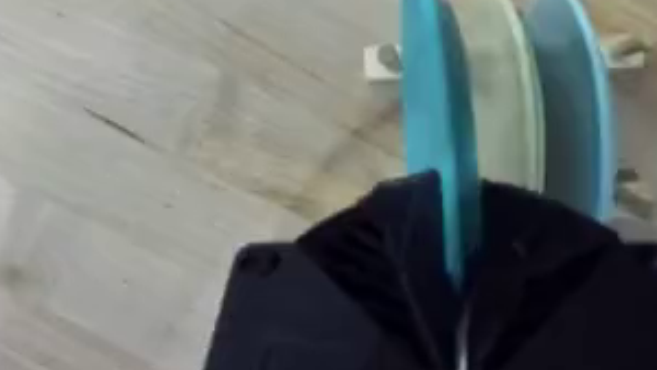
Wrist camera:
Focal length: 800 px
**Question:** Looking at this photo, is the pale cream-yellow round plate at x=500, y=82 or the small natural-wood dish rack at x=623, y=53 farther from where the picture was taken? Tell me briefly.
**Answer:** The small natural-wood dish rack is more distant.

**Question:** How much distance separates the camera from the point at x=49, y=106? Tell me briefly.
**Answer:** Maybe 39.2 cm.

**Question:** What's the range from the camera to the paler blue disc at x=570, y=82? Tell me briefly.
**Answer:** Roughly 27.1 cm from the viewpoint.

**Question:** What's the z-distance of the point at x=86, y=123 from the camera? Tell me briefly.
**Answer:** Estimated at 39.1 cm.

**Question:** The point at x=156, y=44 is how far from the camera? Tell me briefly.
**Answer:** Maybe 38.4 cm.

**Question:** Tell me the distance from the viewpoint to the point at x=187, y=353. Tell me briefly.
**Answer:** Roughly 39.2 cm from the viewpoint.

